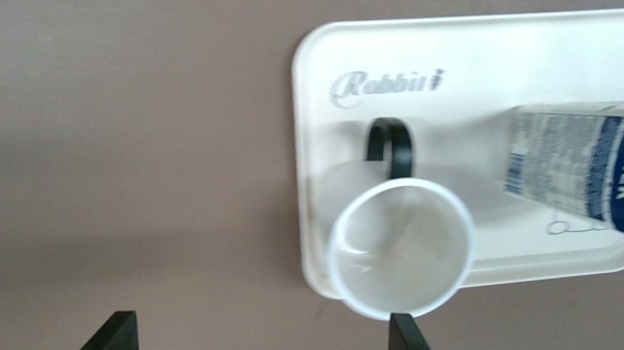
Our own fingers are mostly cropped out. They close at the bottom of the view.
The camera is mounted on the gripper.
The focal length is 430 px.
sideways offset of the cup near (397, 231) from fingertips (centimeters; positive means left) = -10.0
depth reading for the cup near (397, 231) (centimeters) = 35.5
